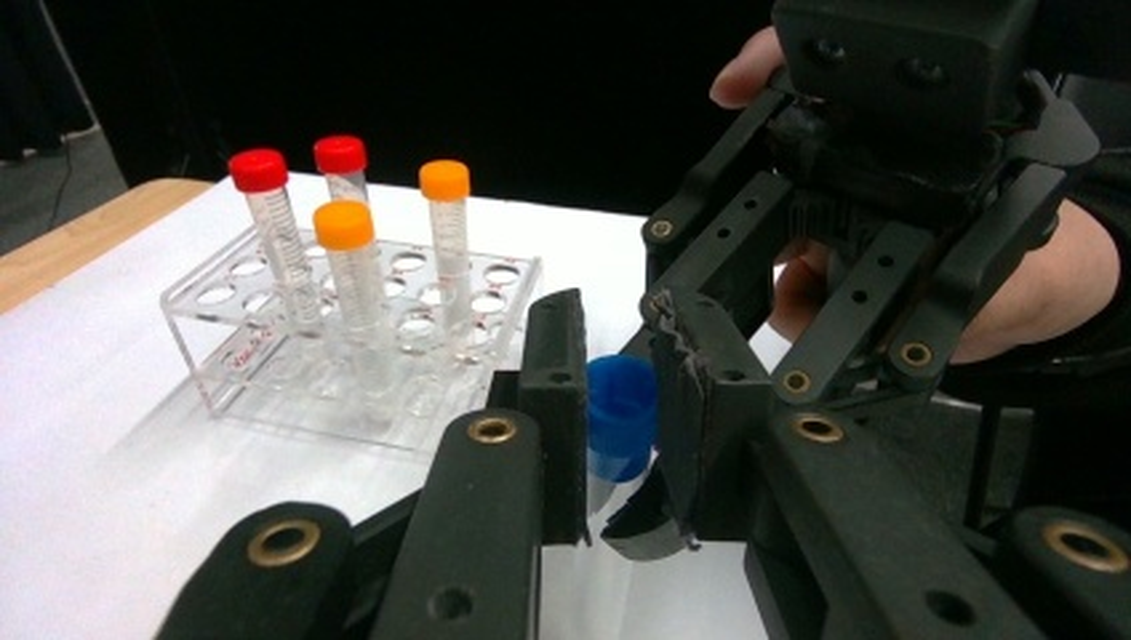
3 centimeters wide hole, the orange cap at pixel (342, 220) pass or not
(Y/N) Y
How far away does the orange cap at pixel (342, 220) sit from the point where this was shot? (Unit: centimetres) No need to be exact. 21 centimeters
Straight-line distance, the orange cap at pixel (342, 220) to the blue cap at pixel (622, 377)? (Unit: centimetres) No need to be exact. 15 centimeters
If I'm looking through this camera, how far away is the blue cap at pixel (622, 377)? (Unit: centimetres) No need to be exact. 11 centimeters
